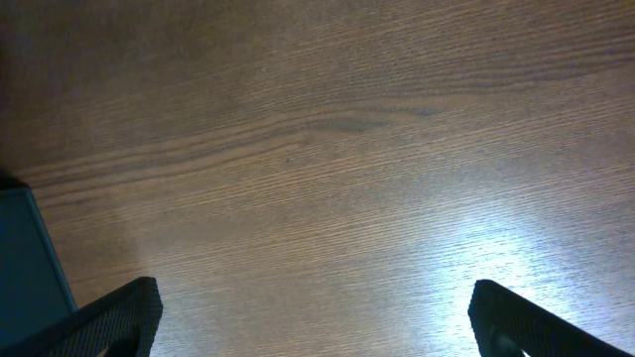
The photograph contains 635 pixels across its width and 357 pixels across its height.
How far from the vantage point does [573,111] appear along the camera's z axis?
0.239m

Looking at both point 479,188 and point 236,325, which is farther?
point 236,325

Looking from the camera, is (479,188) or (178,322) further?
(178,322)

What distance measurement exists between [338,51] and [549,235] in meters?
0.221

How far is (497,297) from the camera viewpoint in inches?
3.21

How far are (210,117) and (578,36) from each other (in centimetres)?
28.0

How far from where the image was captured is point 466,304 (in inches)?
10.49

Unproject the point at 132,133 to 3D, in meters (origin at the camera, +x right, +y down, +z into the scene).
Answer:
(-0.147, -0.036, 0.259)

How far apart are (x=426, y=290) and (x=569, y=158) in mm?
151

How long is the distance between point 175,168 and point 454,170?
223mm

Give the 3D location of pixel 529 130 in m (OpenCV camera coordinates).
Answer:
(0.163, -0.036, 0.243)

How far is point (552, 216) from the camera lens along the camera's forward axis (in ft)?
0.826

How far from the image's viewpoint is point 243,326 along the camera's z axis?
280 millimetres

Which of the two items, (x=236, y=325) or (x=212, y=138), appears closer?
(x=212, y=138)

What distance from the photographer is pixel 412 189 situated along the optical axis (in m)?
0.254

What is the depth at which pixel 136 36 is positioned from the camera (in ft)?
0.812

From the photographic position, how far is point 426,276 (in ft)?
0.868

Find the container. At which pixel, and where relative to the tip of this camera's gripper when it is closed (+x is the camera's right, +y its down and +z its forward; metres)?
[29, 259], offset (-0.226, 0.030, 0.158)
